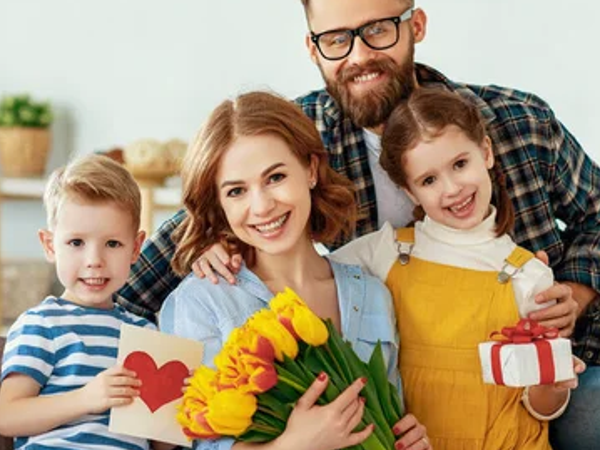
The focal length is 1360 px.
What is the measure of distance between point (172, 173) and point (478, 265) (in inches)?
71.7

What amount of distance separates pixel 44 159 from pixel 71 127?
0.18 meters

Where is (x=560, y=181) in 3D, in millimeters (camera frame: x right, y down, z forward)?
(515, -85, 2729)

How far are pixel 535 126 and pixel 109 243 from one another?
37.3 inches

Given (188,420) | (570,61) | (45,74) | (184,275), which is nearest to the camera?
(188,420)

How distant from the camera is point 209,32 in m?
4.41

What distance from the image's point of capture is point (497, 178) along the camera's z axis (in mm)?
2564

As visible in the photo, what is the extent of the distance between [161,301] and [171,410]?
1.61 ft

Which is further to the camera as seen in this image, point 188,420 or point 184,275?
point 184,275

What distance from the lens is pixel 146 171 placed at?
3980 mm

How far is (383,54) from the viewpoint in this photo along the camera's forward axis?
263 centimetres

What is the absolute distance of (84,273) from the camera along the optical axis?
85.7 inches

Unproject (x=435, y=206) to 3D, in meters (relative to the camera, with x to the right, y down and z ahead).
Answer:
(0.23, -0.03, 2.34)

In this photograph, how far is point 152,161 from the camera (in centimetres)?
397

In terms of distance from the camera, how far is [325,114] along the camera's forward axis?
8.96 ft

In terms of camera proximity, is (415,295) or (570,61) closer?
(415,295)

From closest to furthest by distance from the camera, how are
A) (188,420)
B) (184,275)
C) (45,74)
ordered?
(188,420) → (184,275) → (45,74)

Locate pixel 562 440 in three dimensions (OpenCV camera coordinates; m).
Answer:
(0.45, 0.37, 2.37)

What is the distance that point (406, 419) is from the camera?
2.14 m

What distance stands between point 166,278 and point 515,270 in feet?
2.14

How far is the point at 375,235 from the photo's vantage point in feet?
8.08

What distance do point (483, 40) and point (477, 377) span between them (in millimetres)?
1834

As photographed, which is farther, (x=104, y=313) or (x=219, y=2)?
(x=219, y=2)
